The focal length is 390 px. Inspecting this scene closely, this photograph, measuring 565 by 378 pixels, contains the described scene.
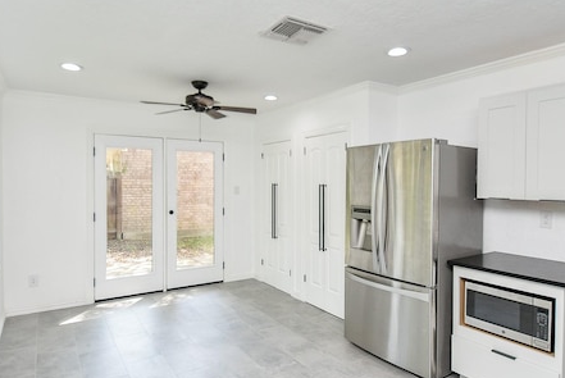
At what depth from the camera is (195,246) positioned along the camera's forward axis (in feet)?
18.3

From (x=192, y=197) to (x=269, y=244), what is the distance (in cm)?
128

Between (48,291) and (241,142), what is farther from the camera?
(241,142)

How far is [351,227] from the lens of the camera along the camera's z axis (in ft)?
11.9

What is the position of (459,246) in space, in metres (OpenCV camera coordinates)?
(1.42, 0.46, 3.13)

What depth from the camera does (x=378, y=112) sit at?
404cm

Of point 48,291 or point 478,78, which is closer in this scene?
point 478,78

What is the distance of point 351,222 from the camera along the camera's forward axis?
3.65 metres

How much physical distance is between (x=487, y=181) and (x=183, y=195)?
3.83 metres

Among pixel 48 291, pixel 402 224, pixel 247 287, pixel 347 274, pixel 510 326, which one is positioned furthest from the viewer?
pixel 247 287

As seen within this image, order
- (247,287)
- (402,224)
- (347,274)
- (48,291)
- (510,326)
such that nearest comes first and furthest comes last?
1. (510,326)
2. (402,224)
3. (347,274)
4. (48,291)
5. (247,287)

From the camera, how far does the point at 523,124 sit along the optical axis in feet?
9.27

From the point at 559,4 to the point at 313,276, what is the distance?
3547 millimetres

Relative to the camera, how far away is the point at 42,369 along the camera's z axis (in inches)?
126

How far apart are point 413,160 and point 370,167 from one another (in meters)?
0.45

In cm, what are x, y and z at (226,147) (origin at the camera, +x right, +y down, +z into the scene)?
(-82, -60, 579)

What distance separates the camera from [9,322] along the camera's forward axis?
425 centimetres

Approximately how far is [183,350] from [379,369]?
66.8 inches

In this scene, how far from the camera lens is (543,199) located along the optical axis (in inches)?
107

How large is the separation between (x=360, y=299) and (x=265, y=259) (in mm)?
2501

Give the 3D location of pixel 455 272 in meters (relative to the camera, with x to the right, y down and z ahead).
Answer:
(1.32, 0.64, 2.97)

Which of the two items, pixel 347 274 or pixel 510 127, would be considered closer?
pixel 510 127

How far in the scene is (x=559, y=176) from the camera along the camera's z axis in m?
2.64
